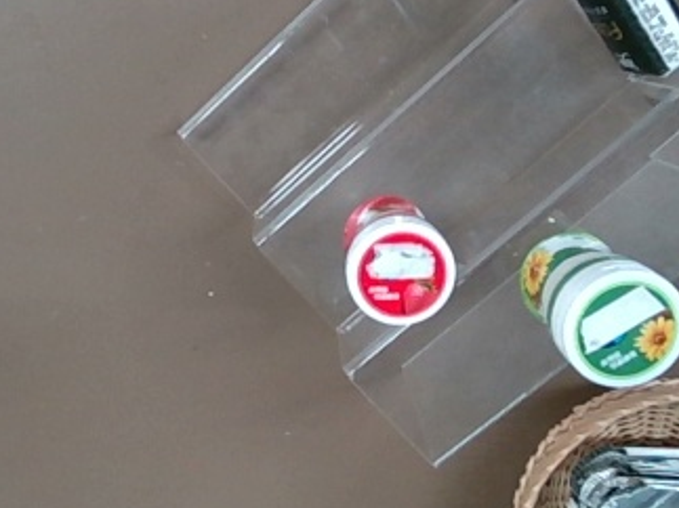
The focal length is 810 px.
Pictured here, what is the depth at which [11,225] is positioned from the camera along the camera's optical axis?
1.867ft

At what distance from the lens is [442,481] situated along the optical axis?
634 millimetres

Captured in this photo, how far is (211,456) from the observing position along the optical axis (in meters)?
0.620

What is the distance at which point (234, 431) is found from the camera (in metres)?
0.616

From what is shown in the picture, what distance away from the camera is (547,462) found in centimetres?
58.9

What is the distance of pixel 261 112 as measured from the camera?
1.829 ft

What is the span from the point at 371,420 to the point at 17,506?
0.942ft

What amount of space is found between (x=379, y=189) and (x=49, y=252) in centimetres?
25.2

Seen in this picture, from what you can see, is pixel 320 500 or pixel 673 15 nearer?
pixel 673 15

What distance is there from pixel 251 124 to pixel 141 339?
179 mm

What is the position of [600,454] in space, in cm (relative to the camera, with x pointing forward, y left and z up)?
(56.9, -17.8, -13.8)

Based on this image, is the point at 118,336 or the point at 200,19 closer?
the point at 200,19

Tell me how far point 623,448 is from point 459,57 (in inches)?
11.61

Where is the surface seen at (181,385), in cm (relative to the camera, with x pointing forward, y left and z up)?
(60.5, 11.9, -9.9)

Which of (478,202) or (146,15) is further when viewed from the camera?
(146,15)

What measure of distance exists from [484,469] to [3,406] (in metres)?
0.372

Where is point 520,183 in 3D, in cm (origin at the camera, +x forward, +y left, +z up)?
(49.3, -10.7, 4.2)

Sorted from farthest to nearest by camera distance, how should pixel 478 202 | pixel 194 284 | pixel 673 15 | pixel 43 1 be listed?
pixel 194 284, pixel 43 1, pixel 478 202, pixel 673 15

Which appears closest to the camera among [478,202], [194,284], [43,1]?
[478,202]

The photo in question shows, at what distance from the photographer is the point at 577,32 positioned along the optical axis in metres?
0.472

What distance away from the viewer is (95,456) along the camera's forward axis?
2.021 feet

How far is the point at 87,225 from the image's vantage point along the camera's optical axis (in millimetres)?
572

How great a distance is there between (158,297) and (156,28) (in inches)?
7.51
